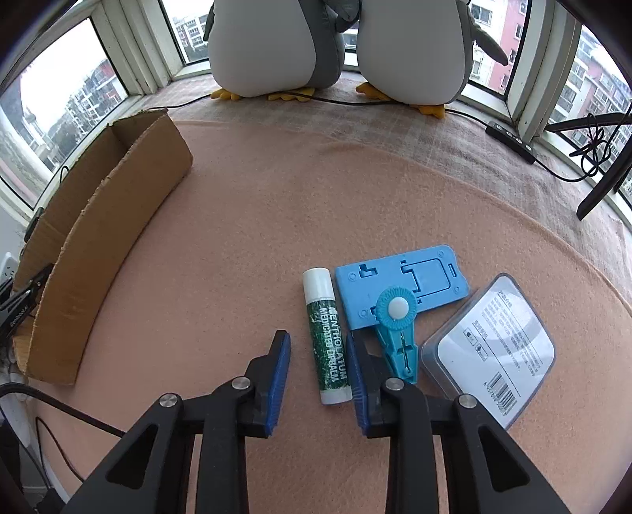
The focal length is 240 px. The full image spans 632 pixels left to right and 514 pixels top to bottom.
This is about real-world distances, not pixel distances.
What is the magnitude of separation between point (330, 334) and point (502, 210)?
16.7cm

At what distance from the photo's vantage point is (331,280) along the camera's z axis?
141 mm

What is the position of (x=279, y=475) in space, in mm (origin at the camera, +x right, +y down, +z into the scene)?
(-21, 112, 101)

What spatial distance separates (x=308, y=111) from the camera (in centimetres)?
21.9

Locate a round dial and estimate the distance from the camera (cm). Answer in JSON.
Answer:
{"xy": [397, 328], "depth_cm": 10.5}

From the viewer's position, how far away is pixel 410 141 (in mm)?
188

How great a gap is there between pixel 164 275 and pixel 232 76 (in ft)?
0.80

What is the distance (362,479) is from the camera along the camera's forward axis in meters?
0.10

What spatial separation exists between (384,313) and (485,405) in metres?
0.07

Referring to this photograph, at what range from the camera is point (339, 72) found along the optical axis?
0.706 feet

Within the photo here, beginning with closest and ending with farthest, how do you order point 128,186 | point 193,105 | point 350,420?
1. point 350,420
2. point 128,186
3. point 193,105

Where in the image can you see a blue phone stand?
[407, 289]

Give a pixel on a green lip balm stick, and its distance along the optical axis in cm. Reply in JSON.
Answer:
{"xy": [326, 336], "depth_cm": 11.5}

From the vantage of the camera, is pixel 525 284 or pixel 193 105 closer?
pixel 525 284

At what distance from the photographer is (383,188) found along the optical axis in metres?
0.17

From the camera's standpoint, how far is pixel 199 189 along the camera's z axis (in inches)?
7.23

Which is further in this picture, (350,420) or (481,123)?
(481,123)

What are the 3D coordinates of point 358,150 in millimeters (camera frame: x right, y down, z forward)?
(34, -103, 182)

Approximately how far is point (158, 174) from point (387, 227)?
18.7 cm

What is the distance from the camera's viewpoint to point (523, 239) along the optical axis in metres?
0.14

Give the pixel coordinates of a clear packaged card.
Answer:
[490,348]
